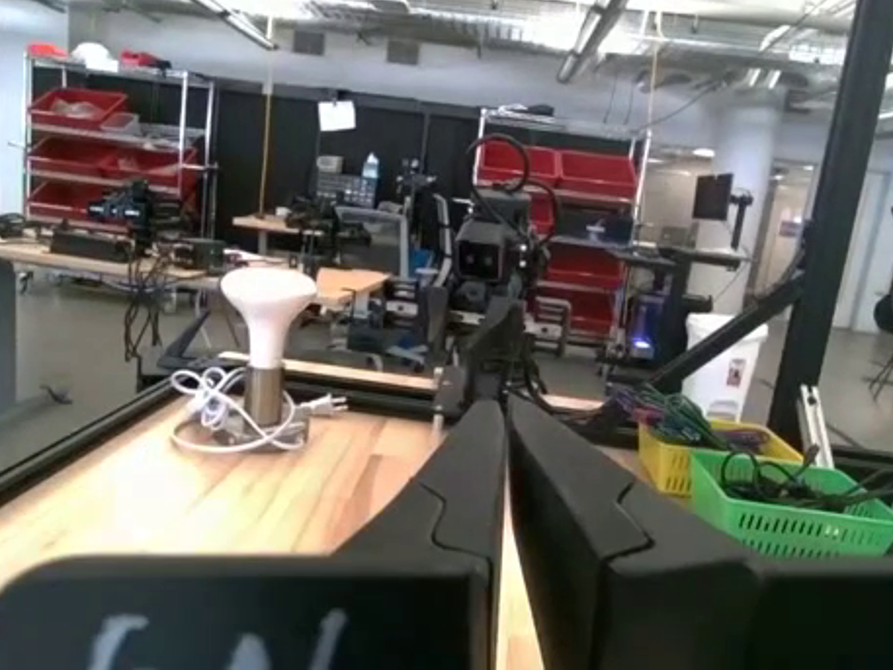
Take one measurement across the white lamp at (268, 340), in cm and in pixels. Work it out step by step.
True size ≈ 16.1 cm
Edges: (268, 268), (268, 424)
Size in pixels = 424 - 268 = 156 px
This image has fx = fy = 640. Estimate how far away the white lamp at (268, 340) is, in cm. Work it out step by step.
Depth = focal length × true size / size in pixels = 640 × 16.1 / 156 = 66.1 cm
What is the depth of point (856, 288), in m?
4.76
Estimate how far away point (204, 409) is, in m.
0.64
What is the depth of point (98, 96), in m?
4.54
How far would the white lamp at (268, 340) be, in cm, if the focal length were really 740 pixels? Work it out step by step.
Depth = focal length × true size / size in pixels = 740 × 16.1 / 156 = 76.4 cm
